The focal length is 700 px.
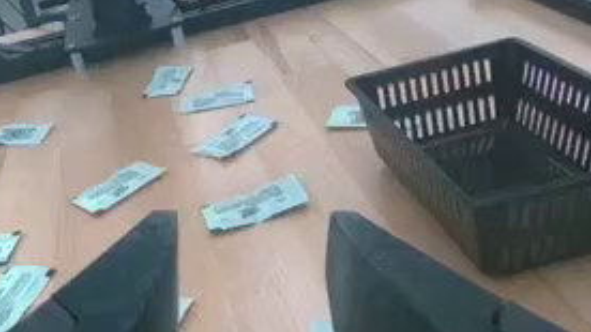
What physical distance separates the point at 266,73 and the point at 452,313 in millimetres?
534

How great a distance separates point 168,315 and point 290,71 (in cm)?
52.0

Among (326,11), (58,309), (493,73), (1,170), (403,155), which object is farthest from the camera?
(326,11)

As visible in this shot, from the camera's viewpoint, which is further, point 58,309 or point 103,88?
point 103,88

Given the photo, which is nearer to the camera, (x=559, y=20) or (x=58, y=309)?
(x=58, y=309)

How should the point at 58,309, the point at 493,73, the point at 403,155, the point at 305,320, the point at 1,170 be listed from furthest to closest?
1. the point at 1,170
2. the point at 493,73
3. the point at 403,155
4. the point at 305,320
5. the point at 58,309

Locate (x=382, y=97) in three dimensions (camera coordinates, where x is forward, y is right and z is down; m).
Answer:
(0.441, 0.051, -0.042)

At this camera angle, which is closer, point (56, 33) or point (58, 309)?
point (58, 309)

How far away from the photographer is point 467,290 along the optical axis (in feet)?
0.267

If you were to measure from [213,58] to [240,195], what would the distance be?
0.813 feet

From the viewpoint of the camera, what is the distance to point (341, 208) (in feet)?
1.353

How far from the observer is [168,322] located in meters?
0.088

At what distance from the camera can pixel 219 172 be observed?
1.536ft

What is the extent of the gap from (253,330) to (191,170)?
0.555 feet

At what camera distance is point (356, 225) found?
101 mm

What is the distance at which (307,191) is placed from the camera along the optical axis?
1.423 feet

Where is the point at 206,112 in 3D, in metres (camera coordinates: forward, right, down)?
(0.552, -0.072, -0.043)

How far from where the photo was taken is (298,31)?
683mm

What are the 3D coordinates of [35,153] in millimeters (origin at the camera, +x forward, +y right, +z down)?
(535, -209, -10)

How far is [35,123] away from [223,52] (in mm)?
189

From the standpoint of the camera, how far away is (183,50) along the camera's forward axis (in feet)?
2.251

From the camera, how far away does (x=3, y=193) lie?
1.581 ft

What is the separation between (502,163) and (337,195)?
0.314ft
